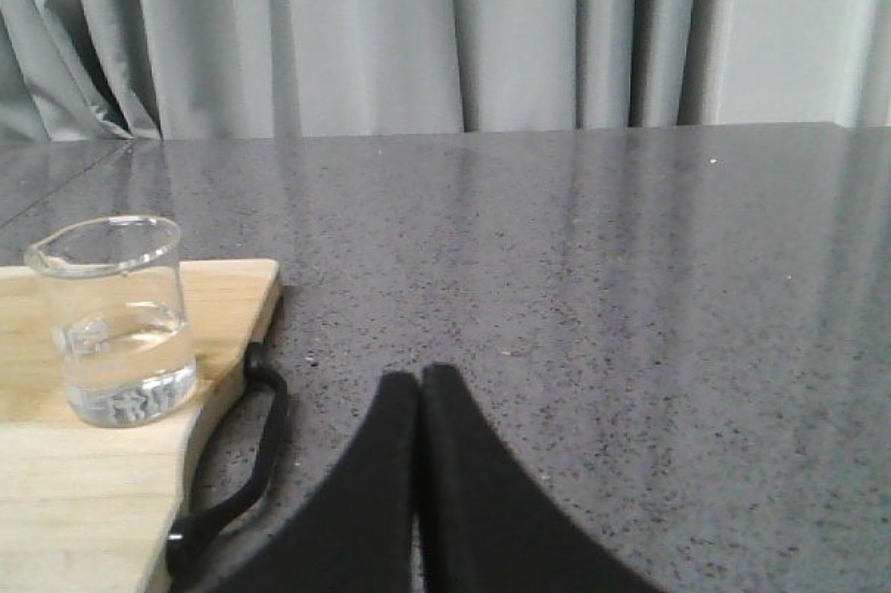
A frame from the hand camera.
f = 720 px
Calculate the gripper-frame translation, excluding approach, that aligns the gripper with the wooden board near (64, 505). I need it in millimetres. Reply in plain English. Roughly 106 millimeters left and 82 millimeters down.
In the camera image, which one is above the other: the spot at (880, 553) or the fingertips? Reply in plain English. The fingertips appear above the spot at (880, 553) in the camera image.
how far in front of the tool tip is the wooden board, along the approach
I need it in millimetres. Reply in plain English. 75 millimeters forward.
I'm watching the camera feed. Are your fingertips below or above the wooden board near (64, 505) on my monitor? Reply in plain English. The fingertips appear above the wooden board near (64, 505) in the image.
